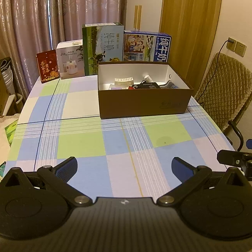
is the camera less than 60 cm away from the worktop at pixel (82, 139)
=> Yes
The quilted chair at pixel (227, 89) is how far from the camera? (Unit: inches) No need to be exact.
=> ~32 in
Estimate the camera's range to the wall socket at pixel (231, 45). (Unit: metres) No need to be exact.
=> ~0.71 m
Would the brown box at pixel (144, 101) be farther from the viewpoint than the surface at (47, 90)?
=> No
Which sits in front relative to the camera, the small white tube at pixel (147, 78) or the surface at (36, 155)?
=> The surface at (36, 155)
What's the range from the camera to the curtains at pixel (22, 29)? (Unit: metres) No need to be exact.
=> ~0.98 m
